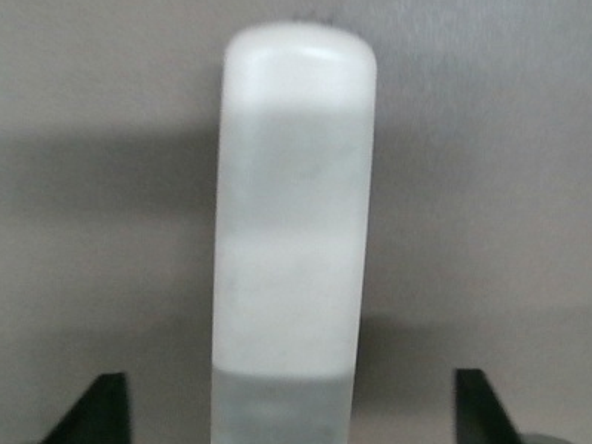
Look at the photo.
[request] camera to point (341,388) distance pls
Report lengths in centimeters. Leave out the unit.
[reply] 16.0
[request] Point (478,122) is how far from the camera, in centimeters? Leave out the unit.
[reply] 18.4
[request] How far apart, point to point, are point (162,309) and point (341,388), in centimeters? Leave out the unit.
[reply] 7.7
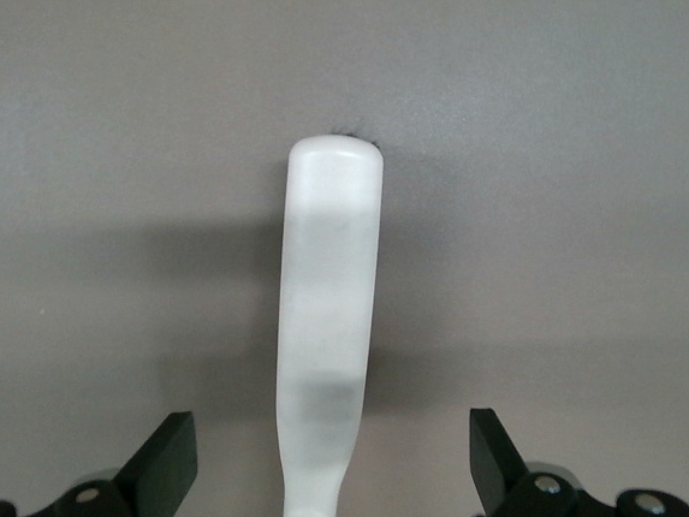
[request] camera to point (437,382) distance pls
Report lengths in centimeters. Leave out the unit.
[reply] 24.5
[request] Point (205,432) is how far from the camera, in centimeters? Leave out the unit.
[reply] 25.6
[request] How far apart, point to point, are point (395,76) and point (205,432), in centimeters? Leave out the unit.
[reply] 21.1
